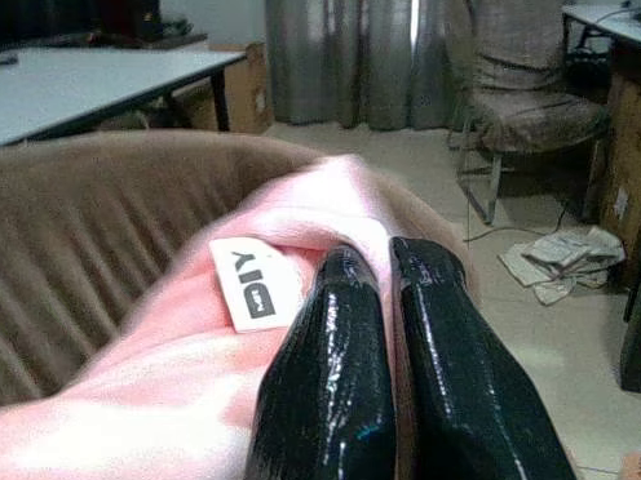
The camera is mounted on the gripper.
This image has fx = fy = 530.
Input: The small white tag at (253, 284) from the point at (123, 97), distance? In inches, please. Reply in plain English.
Output: Straight line: 34.3 inches.
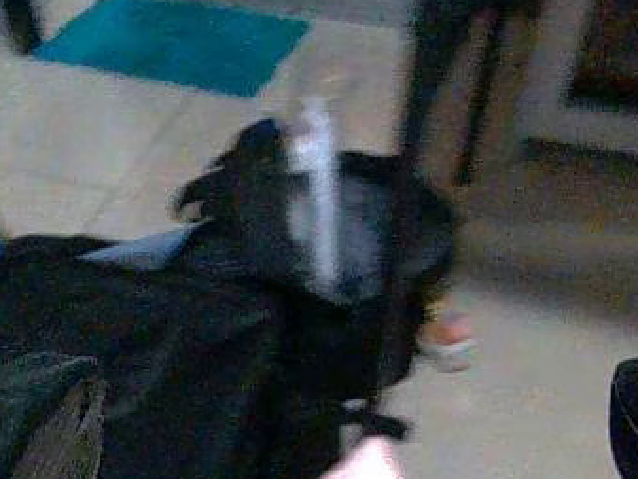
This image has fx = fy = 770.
Input: The point at (80, 425) from the point at (12, 389), distance? In inches, please. Reply in plain English.
Output: Straight line: 0.4 inches.
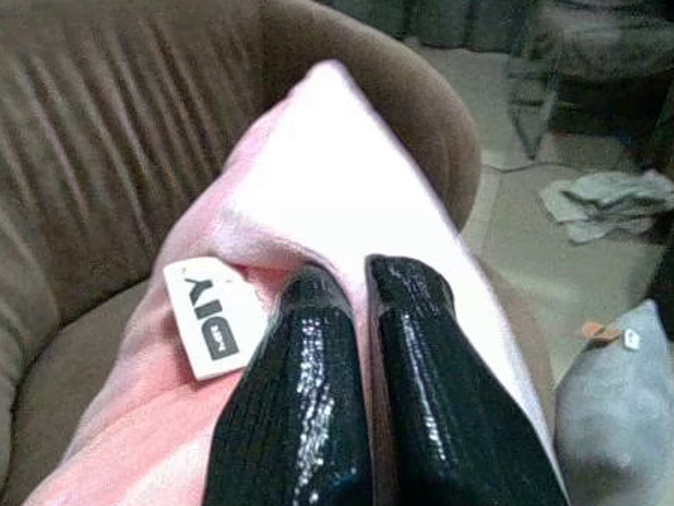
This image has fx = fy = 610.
Input: The point at (56, 257) from the white tag at (210, 317), distance? In inches, please. Reply in plain English.
Output: Straight line: 24.8 inches.
